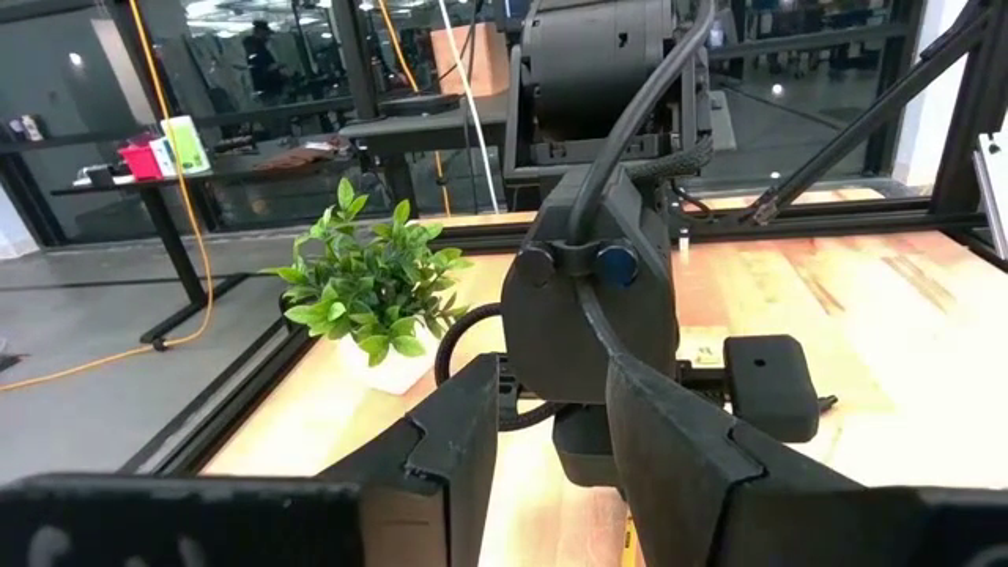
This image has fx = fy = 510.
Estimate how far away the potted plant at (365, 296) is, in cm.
41.7
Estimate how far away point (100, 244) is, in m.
4.209
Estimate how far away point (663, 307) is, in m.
0.168
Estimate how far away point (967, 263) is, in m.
0.533
